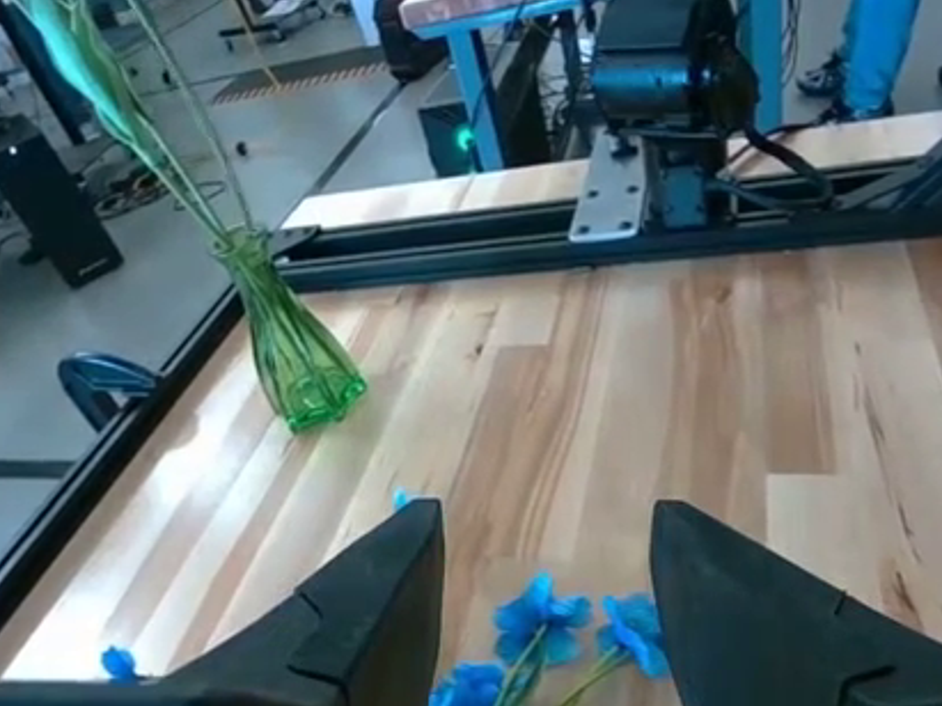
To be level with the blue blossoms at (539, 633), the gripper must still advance 7 in.
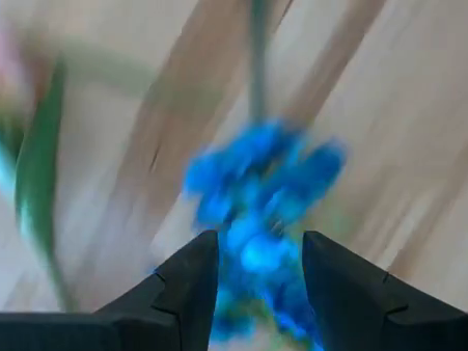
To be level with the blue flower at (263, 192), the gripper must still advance 3 in.
